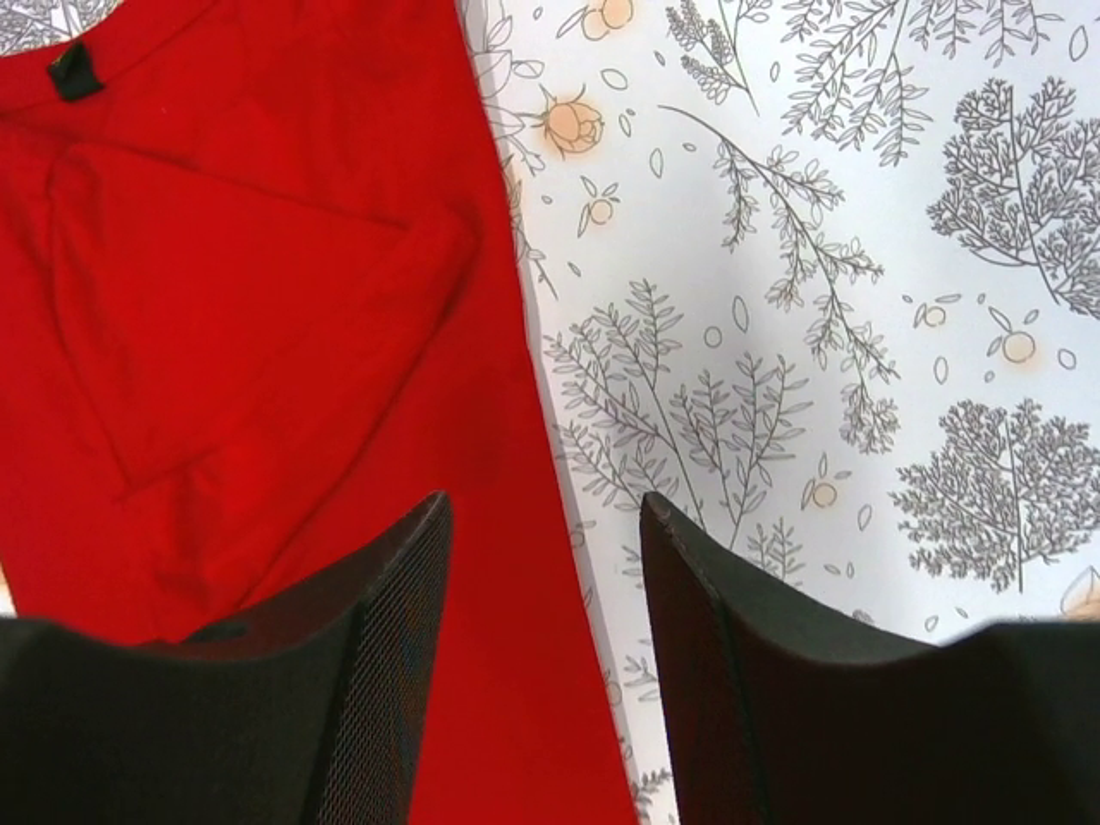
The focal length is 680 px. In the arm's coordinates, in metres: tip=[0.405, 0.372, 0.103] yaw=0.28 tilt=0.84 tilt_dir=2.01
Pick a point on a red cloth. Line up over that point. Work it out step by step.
Red cloth: pixel (265, 342)
Spot straight below the gripper: (589, 465)
Offset right in the picture ≈ -0.115 m
Offset up in the picture ≈ 0.042 m
Picture right, in the arm's axes = (cos(yaw), sin(yaw)) = (cos(0.28), sin(0.28)) = (0.961, 0.276)
Picture up, in the arm's axes = (-sin(yaw), cos(yaw)) = (-0.276, 0.961)
Move = offset right × picture right + offset up × picture up = -0.115 × (0.961, 0.276) + 0.042 × (-0.276, 0.961) = (-0.122, 0.009) m
New position = tip + move = (0.405, 0.372) + (-0.122, 0.009) = (0.283, 0.381) m
Distance to move = √((-0.122)² + 0.009²) = 0.122 m
Already lined up (within 0.02 m)? 0.122 ≥ 0.02, so no
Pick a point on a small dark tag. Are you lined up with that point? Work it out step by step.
Small dark tag: pixel (74, 78)
Spot straight below the gripper: (589, 465)
Offset right in the picture ≈ -0.192 m
Offset up in the picture ≈ 0.140 m
Picture right, in the arm's axes = (cos(yaw), sin(yaw)) = (cos(0.28), sin(0.28)) = (0.961, 0.276)
Picture up, in the arm's axes = (-sin(yaw), cos(yaw)) = (-0.276, 0.961)
Move = offset right × picture right + offset up × picture up = -0.192 × (0.961, 0.276) + 0.140 × (-0.276, 0.961) = (-0.223, 0.082) m
New position = tip + move = (0.405, 0.372) + (-0.223, 0.082) = (0.182, 0.454) m
Distance to move = √((-0.223)² + 0.082²) = 0.238 m
Lined up (within 0.02 m)? 0.238 ≥ 0.02, so no
